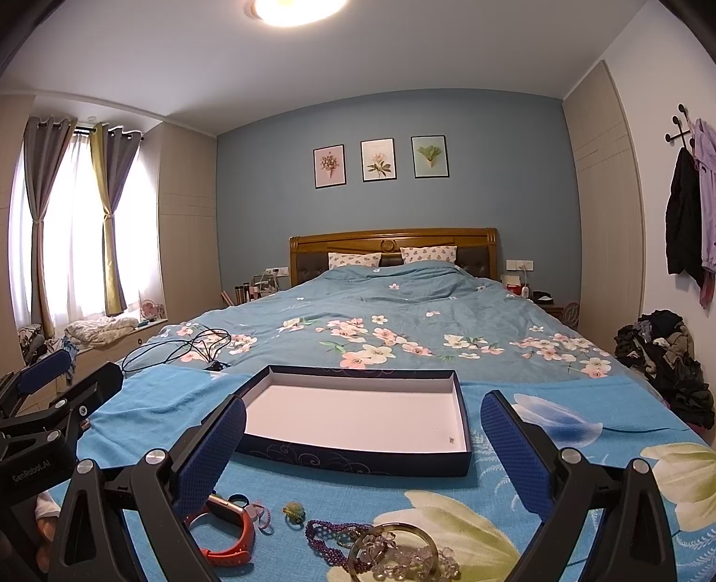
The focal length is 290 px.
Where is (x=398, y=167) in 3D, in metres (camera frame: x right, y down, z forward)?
(0.343, -1.075, 2.340)

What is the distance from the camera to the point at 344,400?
391mm

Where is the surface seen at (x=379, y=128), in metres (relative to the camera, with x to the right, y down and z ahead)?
(0.190, -1.474, 2.322)

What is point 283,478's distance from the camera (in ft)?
0.771

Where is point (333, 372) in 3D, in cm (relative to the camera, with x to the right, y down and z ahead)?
(-3.8, 12.4, 43.1)

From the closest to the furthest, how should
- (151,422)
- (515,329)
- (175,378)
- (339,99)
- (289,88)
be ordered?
(151,422), (175,378), (515,329), (289,88), (339,99)

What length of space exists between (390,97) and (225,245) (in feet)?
7.360

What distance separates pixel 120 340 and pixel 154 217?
1121 millimetres

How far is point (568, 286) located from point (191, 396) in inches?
108.46

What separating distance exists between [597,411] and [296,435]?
1.313 ft

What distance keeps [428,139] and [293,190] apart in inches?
52.22

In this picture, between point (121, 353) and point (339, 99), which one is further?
point (339, 99)

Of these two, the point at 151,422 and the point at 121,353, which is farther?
the point at 121,353

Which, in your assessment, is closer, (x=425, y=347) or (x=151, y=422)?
(x=151, y=422)

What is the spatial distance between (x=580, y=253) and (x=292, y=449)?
108.59 inches

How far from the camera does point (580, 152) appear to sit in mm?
1740

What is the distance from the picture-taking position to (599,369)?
1.719ft

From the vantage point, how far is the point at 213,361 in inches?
31.02

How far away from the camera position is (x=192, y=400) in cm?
38.0

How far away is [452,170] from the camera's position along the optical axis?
87.69 inches

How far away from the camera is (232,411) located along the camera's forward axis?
0.299 feet

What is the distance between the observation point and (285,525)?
174mm

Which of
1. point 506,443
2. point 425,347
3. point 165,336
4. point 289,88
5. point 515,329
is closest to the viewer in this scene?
point 506,443
